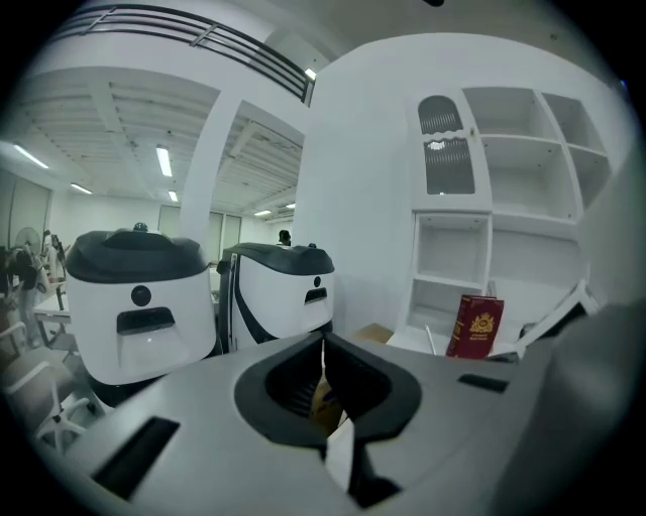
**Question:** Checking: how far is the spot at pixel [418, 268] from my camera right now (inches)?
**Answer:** Maybe 24.3in.

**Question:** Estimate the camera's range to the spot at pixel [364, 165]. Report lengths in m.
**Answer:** Maybe 1.025m.

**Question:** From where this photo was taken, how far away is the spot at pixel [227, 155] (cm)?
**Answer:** 211.5cm from the camera.

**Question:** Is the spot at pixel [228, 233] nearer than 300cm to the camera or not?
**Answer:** no

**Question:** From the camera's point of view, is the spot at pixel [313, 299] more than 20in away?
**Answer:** yes

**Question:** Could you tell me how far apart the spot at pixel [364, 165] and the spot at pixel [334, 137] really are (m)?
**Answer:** About 0.550m apart.

